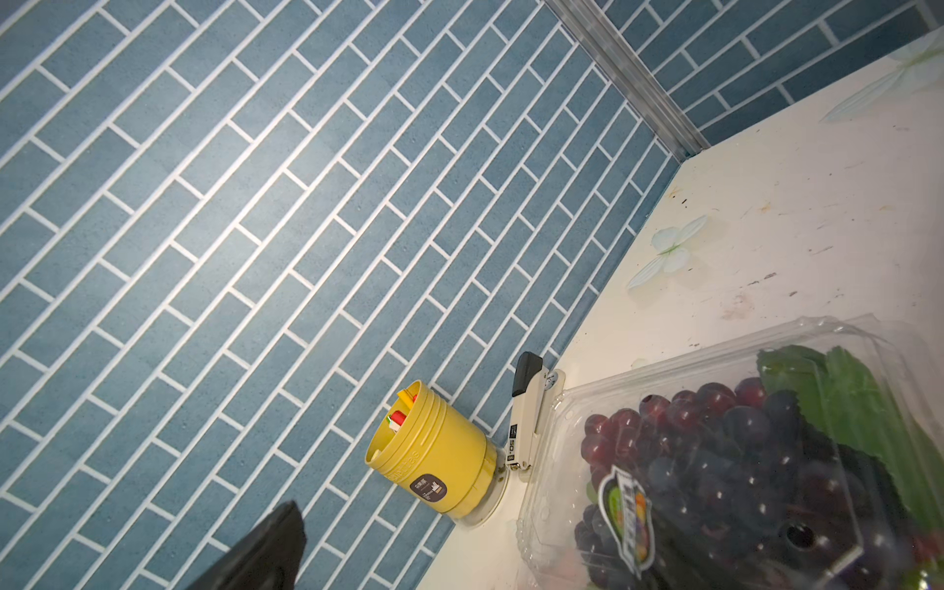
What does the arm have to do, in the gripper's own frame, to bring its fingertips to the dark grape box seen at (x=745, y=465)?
Right 0.124 metres, down 0.031 metres and forward 0.039 metres
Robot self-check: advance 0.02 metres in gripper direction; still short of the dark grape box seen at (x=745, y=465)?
Yes
